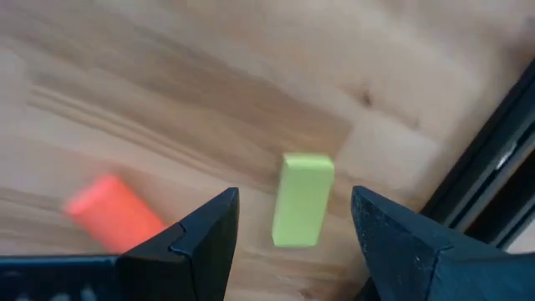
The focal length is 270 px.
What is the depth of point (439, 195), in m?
0.191
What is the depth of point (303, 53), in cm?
14.5
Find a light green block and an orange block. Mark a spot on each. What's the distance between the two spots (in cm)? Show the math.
Light green block: pixel (307, 174), depth ≈ 16.0 cm
Orange block: pixel (106, 209), depth ≈ 15.2 cm
Offset in the image plane ≈ 11.6 cm
Depth offset = 16.0 − 15.2 = 0.8 cm
Total distance = √(offset in the image plane² + depth offset²) = √(11.6² + 0.8²) = 11.6 cm
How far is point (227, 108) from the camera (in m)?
0.150
